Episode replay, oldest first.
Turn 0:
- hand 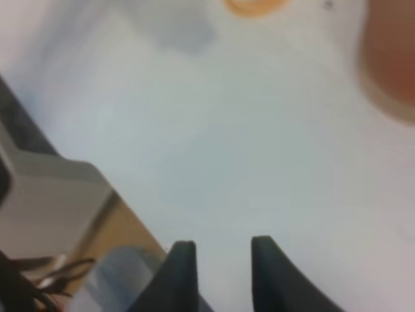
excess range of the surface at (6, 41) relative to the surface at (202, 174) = 24 cm
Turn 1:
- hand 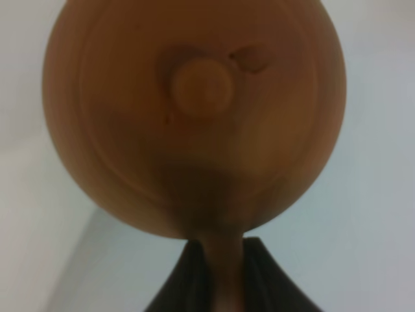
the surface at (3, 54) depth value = 18 cm
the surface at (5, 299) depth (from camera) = 28 cm
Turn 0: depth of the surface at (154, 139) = 38 cm
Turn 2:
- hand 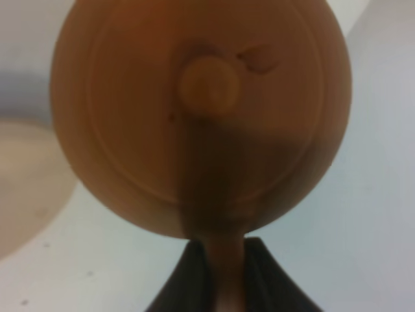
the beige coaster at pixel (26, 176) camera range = 22 cm
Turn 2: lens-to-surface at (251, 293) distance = 10 cm
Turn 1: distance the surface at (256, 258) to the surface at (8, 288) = 25 cm
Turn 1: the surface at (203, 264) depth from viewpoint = 10 cm
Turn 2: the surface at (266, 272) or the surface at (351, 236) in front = the surface at (266, 272)
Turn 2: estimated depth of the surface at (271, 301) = 8 cm
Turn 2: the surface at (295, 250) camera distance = 52 cm
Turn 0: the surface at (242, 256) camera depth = 30 cm
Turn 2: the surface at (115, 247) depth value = 36 cm
